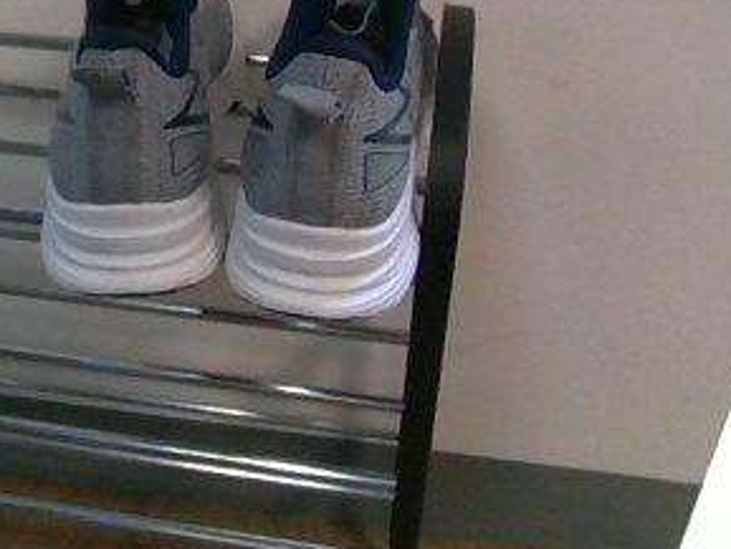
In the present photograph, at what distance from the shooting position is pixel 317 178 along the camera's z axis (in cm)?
37.9

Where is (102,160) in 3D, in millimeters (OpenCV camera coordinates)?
(-112, -48, 418)

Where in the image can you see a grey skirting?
[565,512]

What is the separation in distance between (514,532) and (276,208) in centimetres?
67.1

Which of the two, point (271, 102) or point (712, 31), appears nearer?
point (271, 102)

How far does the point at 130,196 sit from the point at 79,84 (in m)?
0.052

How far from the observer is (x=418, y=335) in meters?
0.511

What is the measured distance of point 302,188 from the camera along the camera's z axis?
382 millimetres

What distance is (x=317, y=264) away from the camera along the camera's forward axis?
15.76 inches

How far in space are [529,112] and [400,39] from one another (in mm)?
265

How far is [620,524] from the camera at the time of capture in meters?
0.964

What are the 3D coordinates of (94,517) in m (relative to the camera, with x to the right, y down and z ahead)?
(-0.250, 0.222, 0.937)

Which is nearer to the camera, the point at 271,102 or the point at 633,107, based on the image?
the point at 271,102

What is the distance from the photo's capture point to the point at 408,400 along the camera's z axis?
1.770 feet

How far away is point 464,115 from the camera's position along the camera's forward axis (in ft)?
1.549

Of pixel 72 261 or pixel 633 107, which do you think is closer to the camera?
pixel 72 261

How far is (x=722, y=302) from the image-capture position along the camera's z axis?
30.12 inches

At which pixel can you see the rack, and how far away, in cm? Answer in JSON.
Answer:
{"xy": [441, 196], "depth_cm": 46.2}

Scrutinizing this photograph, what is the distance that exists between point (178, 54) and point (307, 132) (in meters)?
0.095
